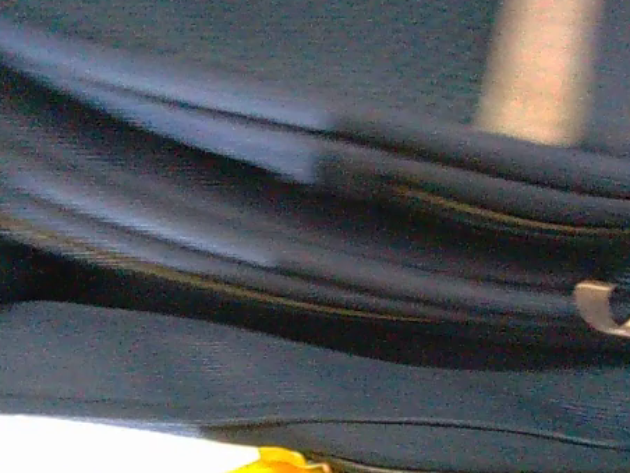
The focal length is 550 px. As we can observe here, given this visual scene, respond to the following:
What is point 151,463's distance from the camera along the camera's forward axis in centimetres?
15.4

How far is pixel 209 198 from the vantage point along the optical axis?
0.298ft

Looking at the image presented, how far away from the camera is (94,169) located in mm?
93

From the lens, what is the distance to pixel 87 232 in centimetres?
9.2

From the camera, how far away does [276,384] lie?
85mm

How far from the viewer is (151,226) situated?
0.09 m

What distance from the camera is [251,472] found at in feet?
0.25

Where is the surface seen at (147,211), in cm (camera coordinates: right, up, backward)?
(-2.7, 0.4, -9.1)

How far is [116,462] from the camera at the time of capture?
0.514 ft

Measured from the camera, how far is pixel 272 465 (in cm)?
8.0
